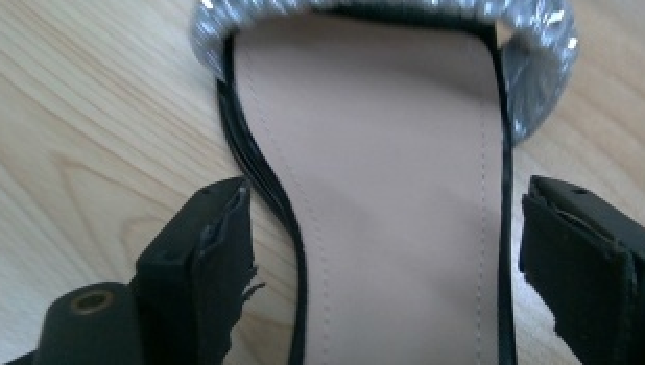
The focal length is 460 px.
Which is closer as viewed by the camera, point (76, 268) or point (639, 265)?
point (639, 265)

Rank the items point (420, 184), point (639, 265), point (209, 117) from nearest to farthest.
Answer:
point (639, 265) → point (420, 184) → point (209, 117)

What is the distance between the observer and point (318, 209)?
0.121 meters

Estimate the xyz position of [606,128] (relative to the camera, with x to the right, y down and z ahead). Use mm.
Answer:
(92, -18, 142)

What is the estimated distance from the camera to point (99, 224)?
139mm

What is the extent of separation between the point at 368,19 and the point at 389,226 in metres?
0.062

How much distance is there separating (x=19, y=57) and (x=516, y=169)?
0.164m

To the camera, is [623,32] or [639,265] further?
[623,32]

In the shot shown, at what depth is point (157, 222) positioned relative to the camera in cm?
13.9

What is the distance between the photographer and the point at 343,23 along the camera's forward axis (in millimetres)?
134

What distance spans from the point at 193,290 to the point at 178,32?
0.362 feet

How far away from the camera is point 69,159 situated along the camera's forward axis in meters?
0.144

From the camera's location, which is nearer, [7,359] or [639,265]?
[639,265]

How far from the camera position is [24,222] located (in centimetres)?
14.0

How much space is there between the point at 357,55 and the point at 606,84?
0.085 metres

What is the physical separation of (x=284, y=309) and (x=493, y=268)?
0.060m

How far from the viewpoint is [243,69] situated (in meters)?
0.132

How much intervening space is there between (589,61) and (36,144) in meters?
0.181

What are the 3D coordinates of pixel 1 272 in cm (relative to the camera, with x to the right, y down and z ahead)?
(-9.3, 2.6, 13.7)

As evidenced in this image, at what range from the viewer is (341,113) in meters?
0.128

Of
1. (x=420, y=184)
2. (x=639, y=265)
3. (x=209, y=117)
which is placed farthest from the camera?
(x=209, y=117)

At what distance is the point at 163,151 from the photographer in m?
0.144

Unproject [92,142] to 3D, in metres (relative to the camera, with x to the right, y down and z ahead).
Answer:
(-0.071, -0.012, 0.145)
